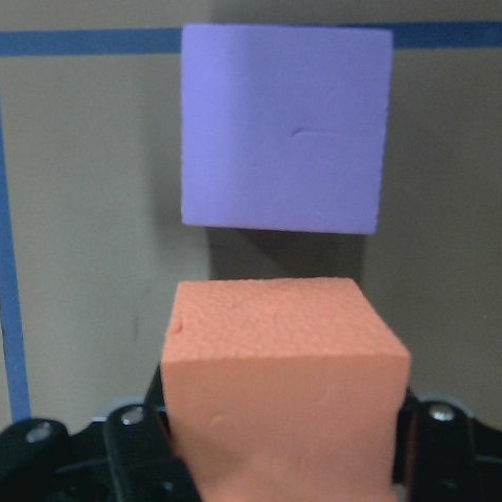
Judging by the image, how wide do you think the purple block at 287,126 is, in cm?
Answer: I'd estimate 6.1 cm.
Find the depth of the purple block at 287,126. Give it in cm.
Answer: 14.5 cm, roughly.
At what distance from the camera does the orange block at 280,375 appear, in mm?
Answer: I'd estimate 114 mm.
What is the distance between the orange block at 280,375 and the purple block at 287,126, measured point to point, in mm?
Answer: Around 73 mm.
